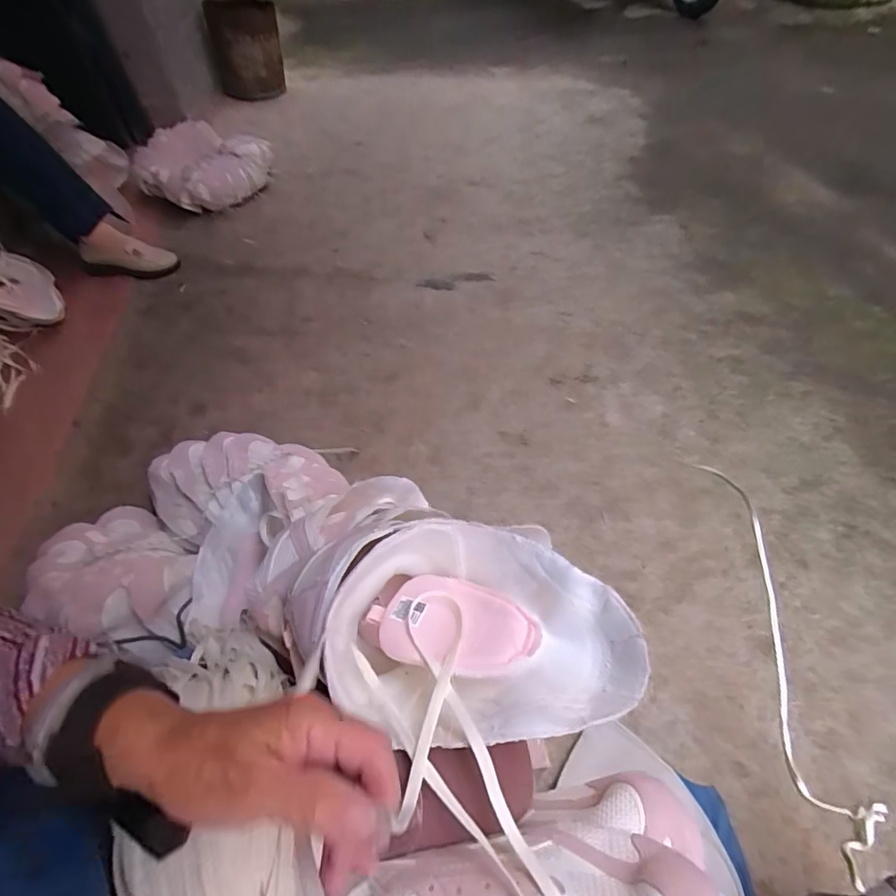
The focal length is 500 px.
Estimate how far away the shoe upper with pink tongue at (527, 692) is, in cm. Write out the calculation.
Edges: (322, 655), (649, 655)
True size ≈ 25.5 cm
Apparent size = 649 − 322 = 327 px
Depth = focal length × true size ÷ apparent size = 500 × 25.5 ÷ 327 = 39.0 cm
